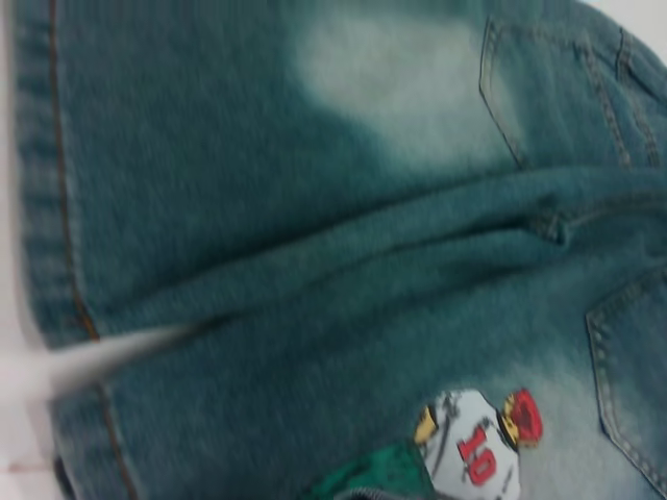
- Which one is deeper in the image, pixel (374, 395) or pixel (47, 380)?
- Pixel (374, 395).
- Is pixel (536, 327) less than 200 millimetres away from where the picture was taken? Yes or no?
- No.
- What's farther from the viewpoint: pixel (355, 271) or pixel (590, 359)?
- Pixel (590, 359).
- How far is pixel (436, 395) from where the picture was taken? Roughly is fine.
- 272 millimetres.
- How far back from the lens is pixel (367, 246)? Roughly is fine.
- 254 millimetres.
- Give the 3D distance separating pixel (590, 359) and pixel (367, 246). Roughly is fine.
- 160 millimetres.
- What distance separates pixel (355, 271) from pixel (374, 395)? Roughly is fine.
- 50 millimetres.
